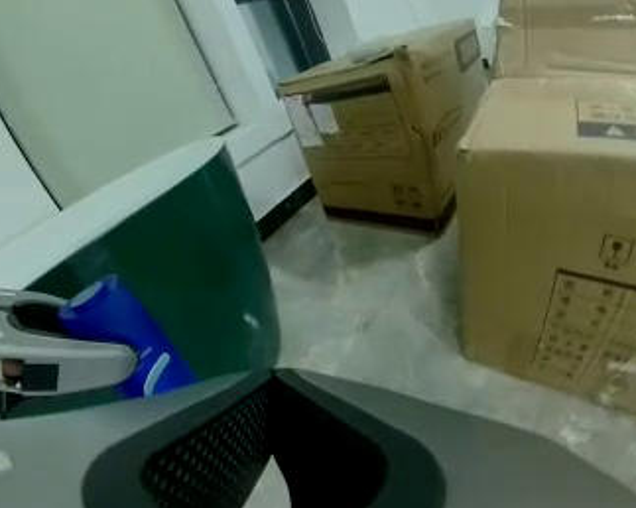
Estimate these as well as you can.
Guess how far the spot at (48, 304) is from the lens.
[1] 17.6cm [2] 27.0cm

[1] 17.6cm

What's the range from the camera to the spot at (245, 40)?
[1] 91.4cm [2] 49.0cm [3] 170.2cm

[1] 91.4cm

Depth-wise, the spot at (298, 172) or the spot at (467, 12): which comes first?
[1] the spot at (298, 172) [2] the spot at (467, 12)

[1] the spot at (298, 172)

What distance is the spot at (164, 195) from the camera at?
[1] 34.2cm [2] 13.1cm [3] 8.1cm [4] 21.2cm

[1] 34.2cm

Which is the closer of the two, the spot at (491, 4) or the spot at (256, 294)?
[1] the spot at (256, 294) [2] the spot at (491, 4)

[1] the spot at (256, 294)

